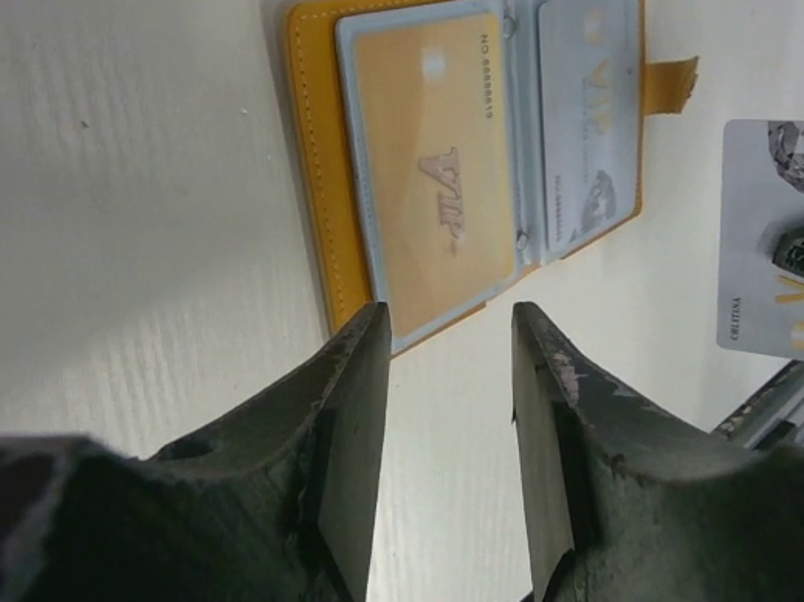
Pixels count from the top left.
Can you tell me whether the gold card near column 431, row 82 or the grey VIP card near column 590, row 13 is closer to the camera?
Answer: The gold card
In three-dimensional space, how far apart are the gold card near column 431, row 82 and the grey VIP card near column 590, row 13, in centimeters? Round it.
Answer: Approximately 8 cm
